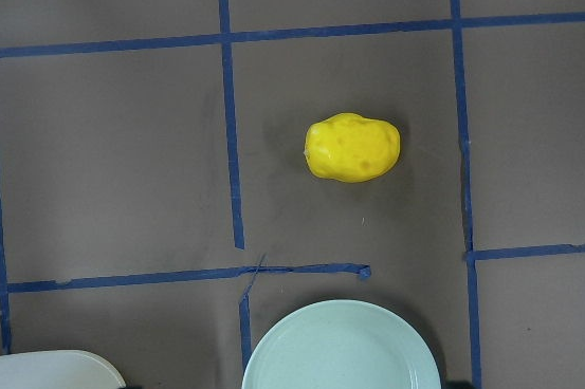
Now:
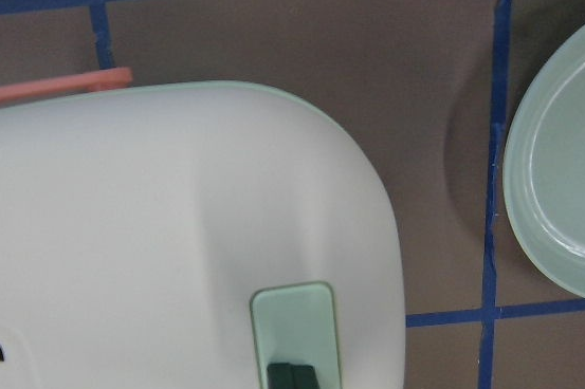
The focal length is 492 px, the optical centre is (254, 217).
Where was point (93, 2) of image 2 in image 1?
[1, 293]
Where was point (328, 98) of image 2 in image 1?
[141, 351]
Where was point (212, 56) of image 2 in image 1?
[70, 325]
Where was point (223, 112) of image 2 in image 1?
out of view
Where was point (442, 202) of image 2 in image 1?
out of view
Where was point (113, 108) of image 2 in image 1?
out of view
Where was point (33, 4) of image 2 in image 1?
out of view
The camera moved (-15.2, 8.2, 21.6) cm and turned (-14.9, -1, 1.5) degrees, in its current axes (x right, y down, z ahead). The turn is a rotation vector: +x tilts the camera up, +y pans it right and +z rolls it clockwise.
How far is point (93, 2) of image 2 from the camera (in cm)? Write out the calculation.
Same point in image 1: (1, 293)
Lens distortion: small
Corrected for the turn = (1, 293) rotated by (14.9, 1, -1.5) degrees = (14, 171)
Disparity in y = 171 − 2 = 169 px
Pixels from centre = 171 − 217 = -46 px
Depth = (focal length × move down − pixels from centre × move ahead) ÷ disparity = (492 × 8.2 − (-46) × 21.6) ÷ 169 = (4034.4 − (-993.6)) ÷ 169 = 5028 ÷ 169 = 29.8 cm
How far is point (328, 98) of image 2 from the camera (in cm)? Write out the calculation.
Same point in image 1: (141, 351)
Lens distortion: small
Corrected for the turn = (141, 351) rotated by (14.9, 1, -1.5) degrees = (156, 222)
Disparity in x = 156 − 328 = -172 px
Pixels from centre = 156 − 254 = -98 px
Depth = (focal length × move right − pixels from centre × move ahead) ÷ disparity = (492 × (-15.2) − (-98) × 21.6) ÷ (-172) = (-7478.4 − (-2116.8)) ÷ (-172) = -5361.6 ÷ (-172) = 31.2 cm
